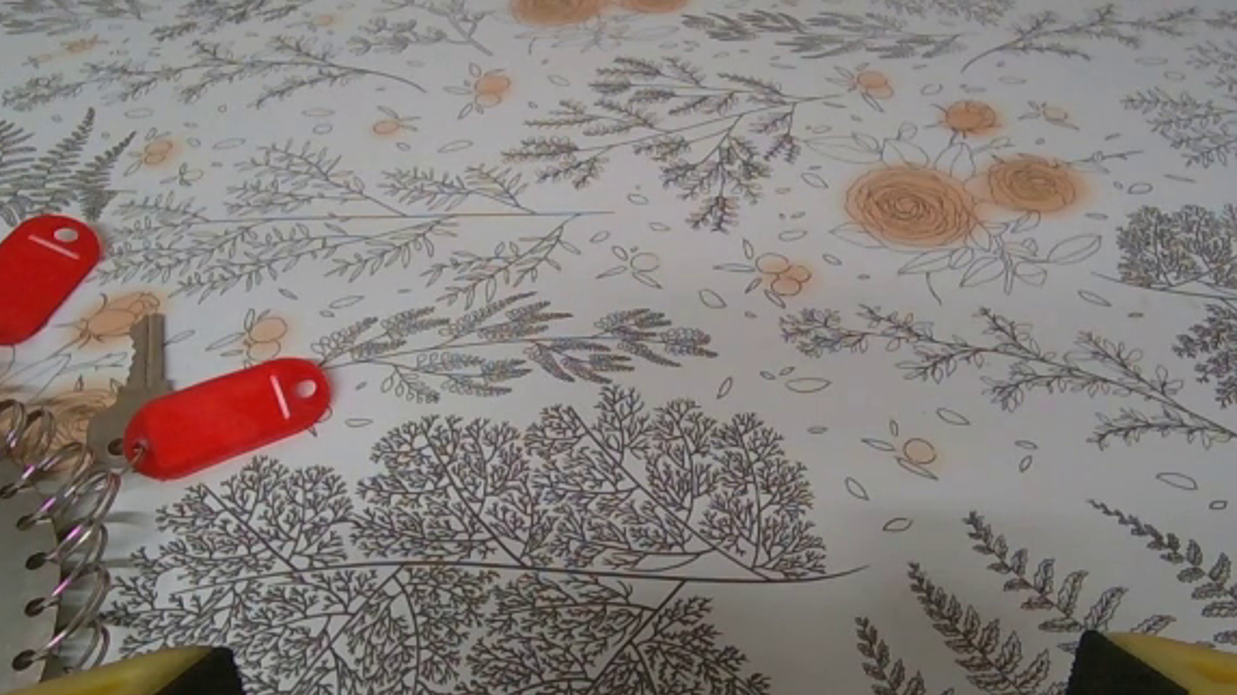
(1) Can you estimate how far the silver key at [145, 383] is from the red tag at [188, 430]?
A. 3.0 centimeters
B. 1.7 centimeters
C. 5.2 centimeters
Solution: A
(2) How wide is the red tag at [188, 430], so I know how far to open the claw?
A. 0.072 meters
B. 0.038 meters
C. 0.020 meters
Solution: C
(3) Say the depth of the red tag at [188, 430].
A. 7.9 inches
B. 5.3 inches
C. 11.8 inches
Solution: A
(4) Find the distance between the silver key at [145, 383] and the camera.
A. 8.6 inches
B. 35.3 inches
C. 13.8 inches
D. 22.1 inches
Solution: A
